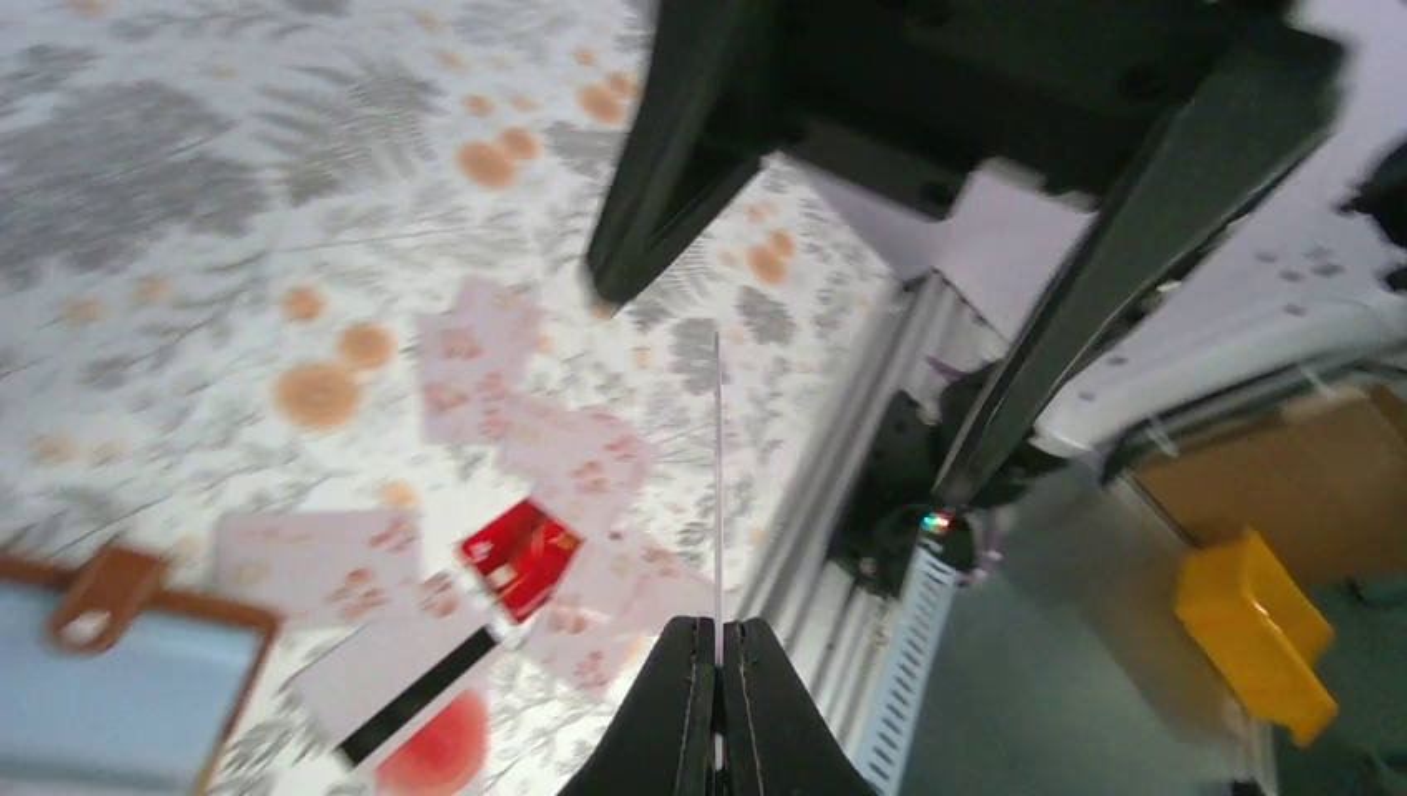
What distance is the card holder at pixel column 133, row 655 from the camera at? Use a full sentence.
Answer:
The card holder at pixel column 133, row 655 lies at roughly 10.3 in from the camera.
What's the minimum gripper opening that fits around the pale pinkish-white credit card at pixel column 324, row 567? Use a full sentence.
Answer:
Edge to edge, the pale pinkish-white credit card at pixel column 324, row 567 spans 2.1 in.
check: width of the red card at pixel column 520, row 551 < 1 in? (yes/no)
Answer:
No
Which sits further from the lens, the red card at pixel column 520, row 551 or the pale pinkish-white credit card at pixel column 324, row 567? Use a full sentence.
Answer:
As for the pale pinkish-white credit card at pixel column 324, row 567 and the red card at pixel column 520, row 551, the farther away is the red card.
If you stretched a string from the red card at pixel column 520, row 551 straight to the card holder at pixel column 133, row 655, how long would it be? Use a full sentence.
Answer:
As the crow flies, the red card at pixel column 520, row 551 to the card holder at pixel column 133, row 655 is 6.9 in.
